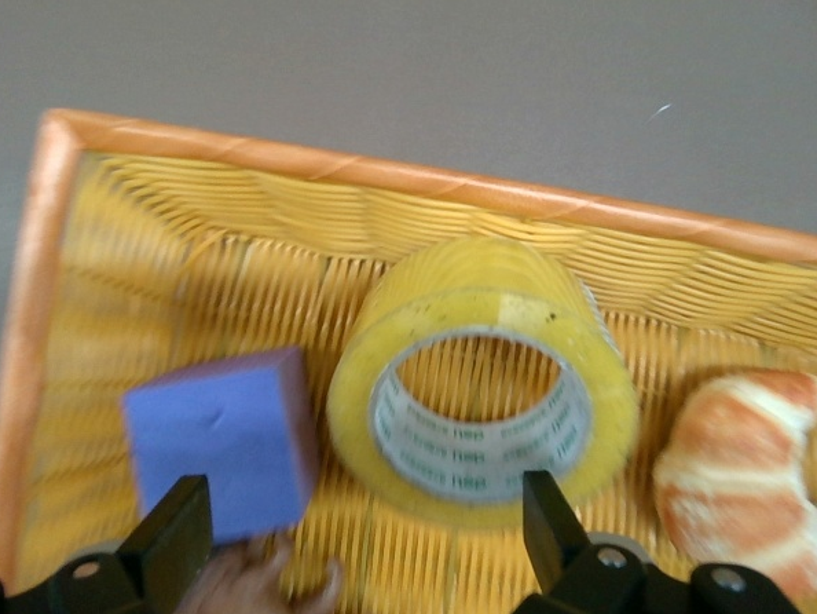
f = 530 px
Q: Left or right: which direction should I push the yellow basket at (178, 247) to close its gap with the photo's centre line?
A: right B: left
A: A
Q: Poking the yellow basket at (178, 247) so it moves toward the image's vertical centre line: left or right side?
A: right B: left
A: B
